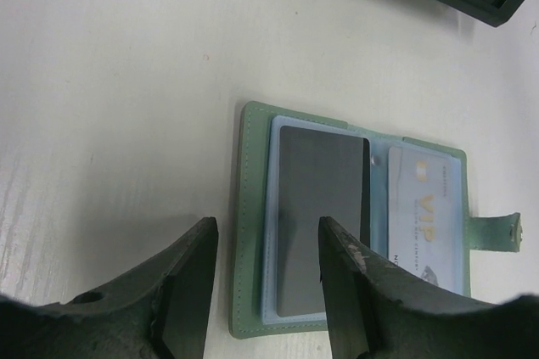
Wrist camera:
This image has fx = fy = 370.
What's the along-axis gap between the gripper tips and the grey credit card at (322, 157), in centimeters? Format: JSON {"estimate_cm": 4.0}
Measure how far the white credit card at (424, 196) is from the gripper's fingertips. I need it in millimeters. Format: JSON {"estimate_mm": 105}
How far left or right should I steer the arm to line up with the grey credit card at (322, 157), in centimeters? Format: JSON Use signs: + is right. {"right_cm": 2.7}
